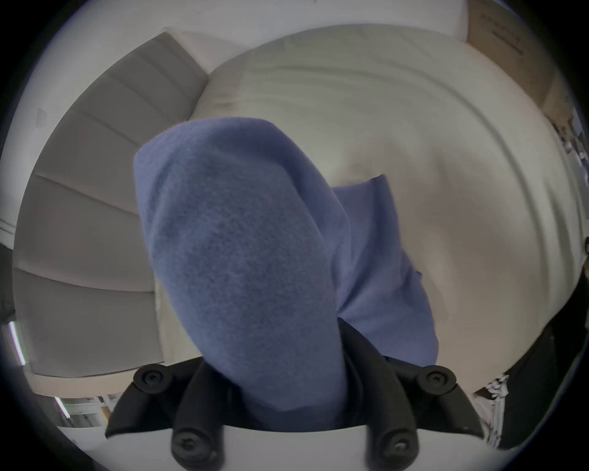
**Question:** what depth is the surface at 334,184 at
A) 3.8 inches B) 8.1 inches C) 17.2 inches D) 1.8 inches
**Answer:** B

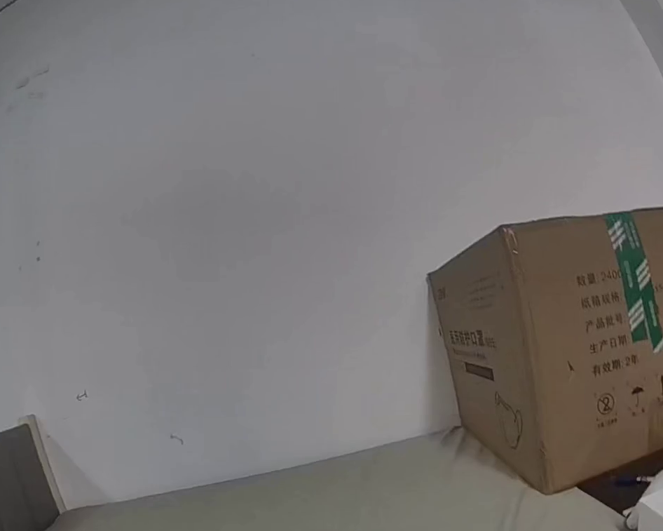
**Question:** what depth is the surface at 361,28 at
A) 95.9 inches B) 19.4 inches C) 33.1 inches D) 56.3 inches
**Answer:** D

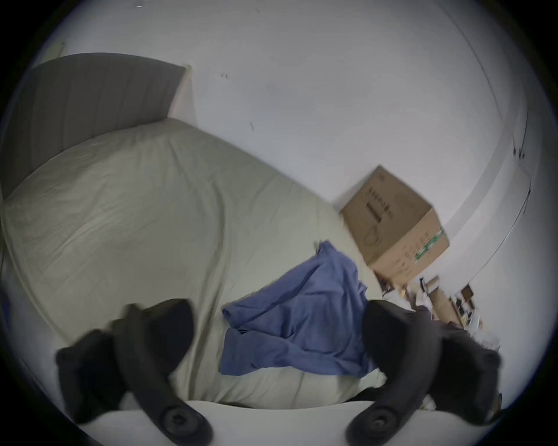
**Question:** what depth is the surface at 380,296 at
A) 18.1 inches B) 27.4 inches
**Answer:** B

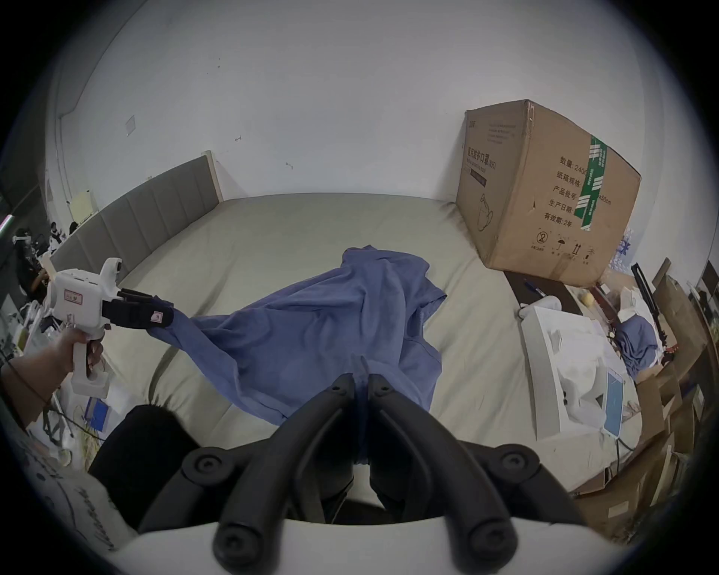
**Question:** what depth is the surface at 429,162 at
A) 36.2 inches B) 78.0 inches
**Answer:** A

